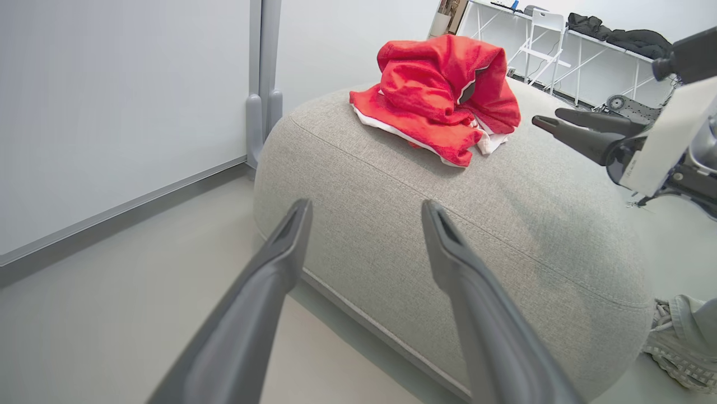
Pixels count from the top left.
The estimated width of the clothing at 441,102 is 14.2 centimeters.
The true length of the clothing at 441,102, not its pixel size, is 21.8 centimeters.
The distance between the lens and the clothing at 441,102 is 32.1 centimeters.
